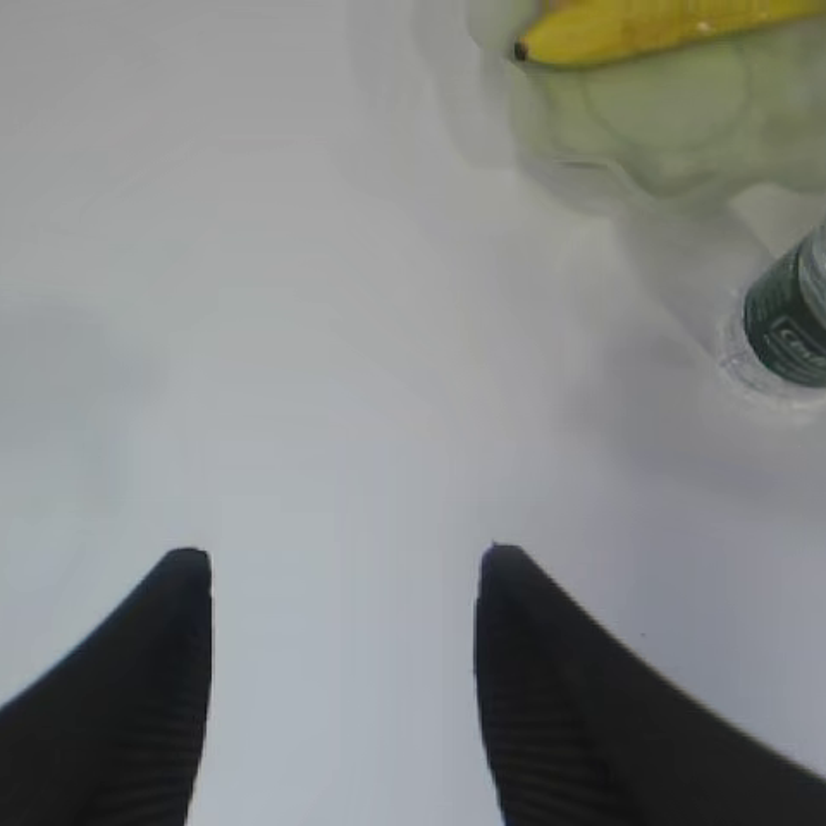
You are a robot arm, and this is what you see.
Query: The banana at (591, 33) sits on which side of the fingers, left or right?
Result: I'd say right.
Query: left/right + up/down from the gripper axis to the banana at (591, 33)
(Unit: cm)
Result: It's 13.5 centimetres right and 8.4 centimetres up in the gripper's frame.
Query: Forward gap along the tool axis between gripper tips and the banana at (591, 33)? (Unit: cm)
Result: 39.1 centimetres more.
